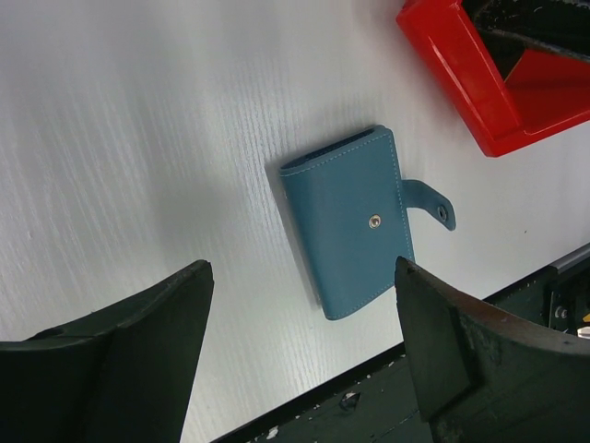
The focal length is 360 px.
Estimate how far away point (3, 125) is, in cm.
14.4
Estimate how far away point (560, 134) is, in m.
0.325
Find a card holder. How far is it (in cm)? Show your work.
Position in the image: (348, 197)
Edge pixels: (302, 245), (434, 191)
Size in pixels = sqrt((434 - 302)**2 + (245 - 191)**2) = 143 px
Actual size ~ 8.6 cm
Depth = focal length * actual size / size in pixels = 360 * 8.6 / 143 = 21.7 cm
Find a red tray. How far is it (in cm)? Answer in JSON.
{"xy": [544, 99], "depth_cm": 22.6}
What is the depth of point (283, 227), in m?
0.215
